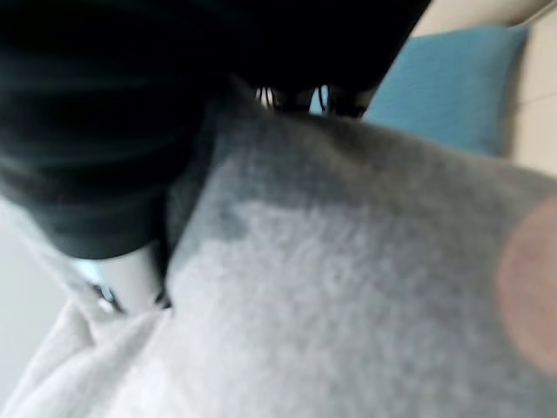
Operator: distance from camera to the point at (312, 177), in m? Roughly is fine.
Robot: 0.07 metres, roughly.
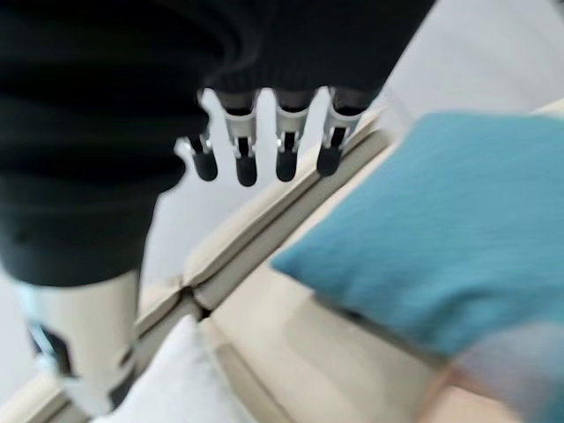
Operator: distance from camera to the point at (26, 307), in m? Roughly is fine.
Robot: 0.07 metres, roughly.
